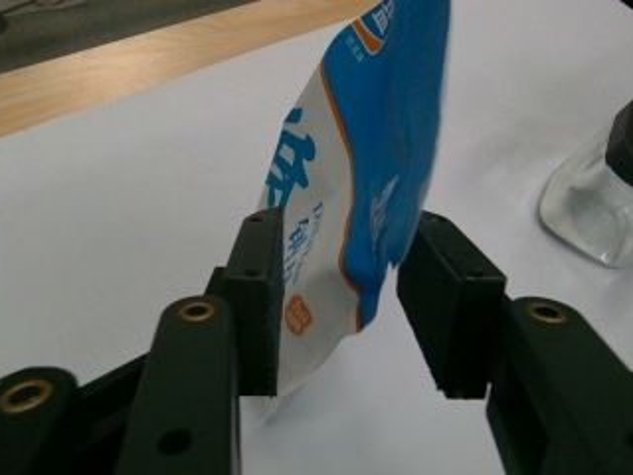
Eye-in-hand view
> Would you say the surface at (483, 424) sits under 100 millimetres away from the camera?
no
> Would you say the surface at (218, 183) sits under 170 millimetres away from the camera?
no
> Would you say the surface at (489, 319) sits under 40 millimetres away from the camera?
no
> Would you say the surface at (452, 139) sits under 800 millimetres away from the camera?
yes
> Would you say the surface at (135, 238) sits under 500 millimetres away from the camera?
yes
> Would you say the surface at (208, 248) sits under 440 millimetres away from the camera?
yes
